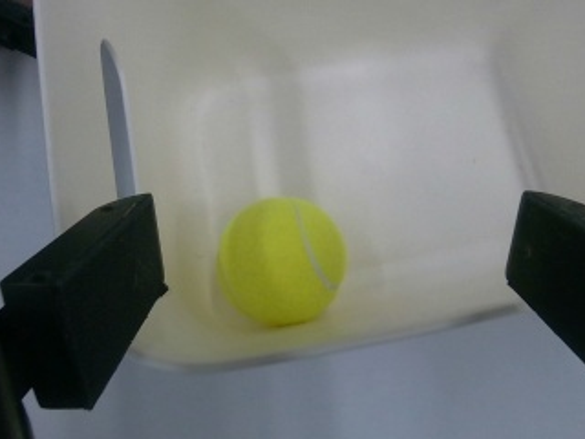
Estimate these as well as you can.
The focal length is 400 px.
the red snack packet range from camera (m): not in frame
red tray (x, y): not in this picture
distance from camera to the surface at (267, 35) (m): 0.24
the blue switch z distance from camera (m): blue switch not found
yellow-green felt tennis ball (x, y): (284, 262)
